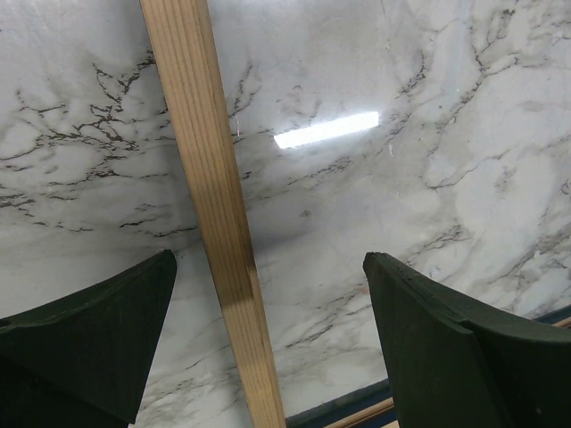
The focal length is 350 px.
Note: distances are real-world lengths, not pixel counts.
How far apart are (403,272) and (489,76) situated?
0.118 metres

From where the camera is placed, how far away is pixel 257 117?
139 mm

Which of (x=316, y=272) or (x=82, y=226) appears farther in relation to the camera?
(x=316, y=272)

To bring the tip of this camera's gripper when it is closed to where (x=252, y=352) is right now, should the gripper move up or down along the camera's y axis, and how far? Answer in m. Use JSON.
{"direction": "down", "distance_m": 0.045}

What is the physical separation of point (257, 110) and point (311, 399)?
0.627ft

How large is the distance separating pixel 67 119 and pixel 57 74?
0.014 metres

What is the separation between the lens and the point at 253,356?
0.547 feet

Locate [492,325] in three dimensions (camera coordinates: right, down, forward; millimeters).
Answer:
(42, 22, 72)

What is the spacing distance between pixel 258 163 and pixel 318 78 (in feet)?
0.138

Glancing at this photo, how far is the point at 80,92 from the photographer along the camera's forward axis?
115 mm

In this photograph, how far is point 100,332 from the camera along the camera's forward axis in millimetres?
88

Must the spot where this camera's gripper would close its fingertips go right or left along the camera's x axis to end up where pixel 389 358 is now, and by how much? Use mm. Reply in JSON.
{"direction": "right", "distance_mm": 42}

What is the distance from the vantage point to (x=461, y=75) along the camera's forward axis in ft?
0.533

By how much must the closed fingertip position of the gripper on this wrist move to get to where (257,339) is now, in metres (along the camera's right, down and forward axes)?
(-0.008, 0.037, 0.013)

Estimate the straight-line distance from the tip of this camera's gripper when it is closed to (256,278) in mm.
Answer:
12

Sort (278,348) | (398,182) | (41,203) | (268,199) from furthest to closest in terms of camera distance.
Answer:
1. (278,348)
2. (398,182)
3. (268,199)
4. (41,203)

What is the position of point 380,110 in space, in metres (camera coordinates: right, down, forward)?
(0.042, -0.049, 0.156)

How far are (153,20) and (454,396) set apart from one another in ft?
0.414

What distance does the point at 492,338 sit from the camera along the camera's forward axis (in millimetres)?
63

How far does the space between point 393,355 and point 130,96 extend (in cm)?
12.6

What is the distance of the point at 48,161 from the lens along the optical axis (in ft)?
0.395

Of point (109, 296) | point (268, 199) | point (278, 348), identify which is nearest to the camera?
point (109, 296)

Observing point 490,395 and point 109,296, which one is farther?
point 109,296

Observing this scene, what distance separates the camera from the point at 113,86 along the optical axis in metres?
0.117

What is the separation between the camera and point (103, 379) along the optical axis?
90 millimetres

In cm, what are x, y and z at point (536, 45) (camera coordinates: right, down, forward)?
(12.3, -8.5, 17.0)
